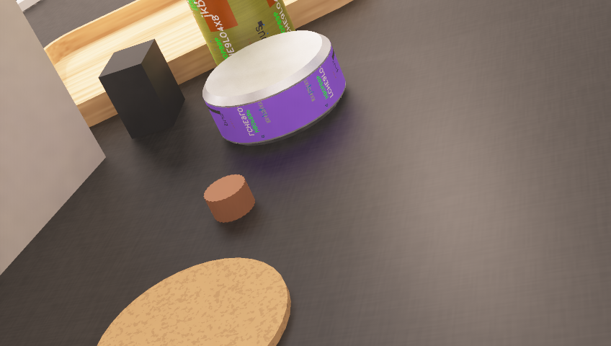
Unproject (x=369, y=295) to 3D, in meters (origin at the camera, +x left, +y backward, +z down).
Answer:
(-0.027, -0.381, 0.052)

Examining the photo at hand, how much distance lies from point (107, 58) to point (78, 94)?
0.061 meters

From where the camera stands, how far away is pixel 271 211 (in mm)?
467

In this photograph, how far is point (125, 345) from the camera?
409mm

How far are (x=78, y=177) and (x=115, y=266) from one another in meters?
0.122

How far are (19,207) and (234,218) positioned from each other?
0.150m

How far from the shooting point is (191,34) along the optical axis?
0.745 metres

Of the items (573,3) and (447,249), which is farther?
(573,3)

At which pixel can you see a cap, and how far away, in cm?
(229,198), 46.8 cm

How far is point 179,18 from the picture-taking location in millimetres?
795

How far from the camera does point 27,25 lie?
21.94 inches

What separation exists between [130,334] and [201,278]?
4.3 centimetres

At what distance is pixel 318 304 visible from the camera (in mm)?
388

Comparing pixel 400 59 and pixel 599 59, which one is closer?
pixel 599 59

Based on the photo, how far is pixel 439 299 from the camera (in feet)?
1.187

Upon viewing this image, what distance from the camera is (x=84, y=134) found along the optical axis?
1.942 ft

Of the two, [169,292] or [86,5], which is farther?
[86,5]

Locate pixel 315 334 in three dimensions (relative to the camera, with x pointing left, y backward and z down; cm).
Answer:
(-0.4, -37.3, 6.7)
